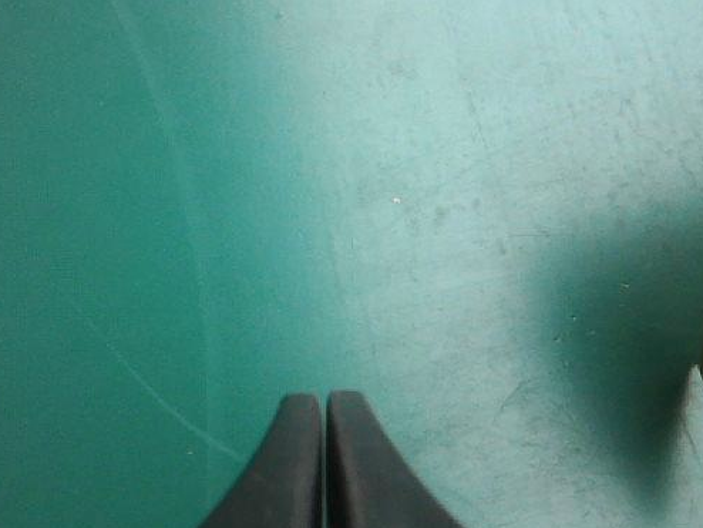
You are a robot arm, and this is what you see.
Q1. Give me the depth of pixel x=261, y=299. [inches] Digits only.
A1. 13.5

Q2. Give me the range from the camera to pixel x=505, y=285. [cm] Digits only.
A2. 34.3

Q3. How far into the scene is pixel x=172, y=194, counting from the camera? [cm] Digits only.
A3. 35.6

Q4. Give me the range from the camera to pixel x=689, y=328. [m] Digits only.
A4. 0.336

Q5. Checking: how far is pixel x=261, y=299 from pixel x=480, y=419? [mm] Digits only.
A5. 117

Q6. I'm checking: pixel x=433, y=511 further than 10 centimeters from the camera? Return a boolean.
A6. false

